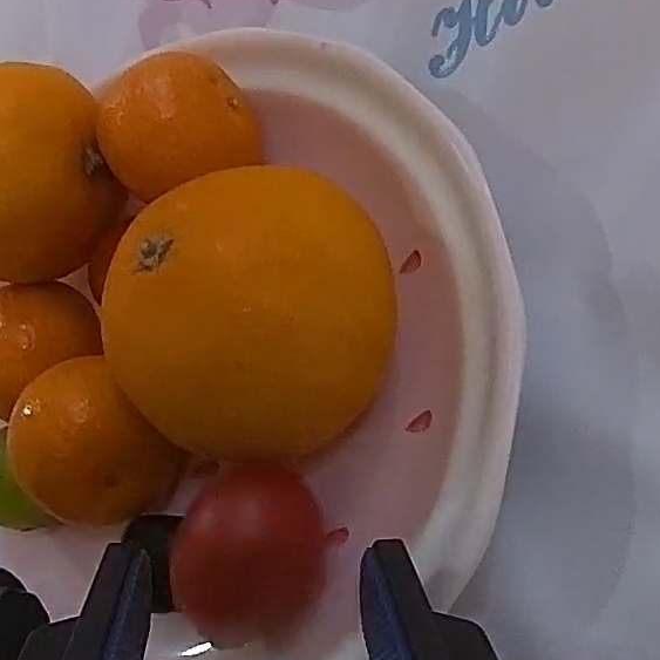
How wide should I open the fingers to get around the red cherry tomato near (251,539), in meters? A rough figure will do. 0.03 meters.
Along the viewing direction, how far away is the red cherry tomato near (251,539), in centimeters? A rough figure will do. 14 centimeters.
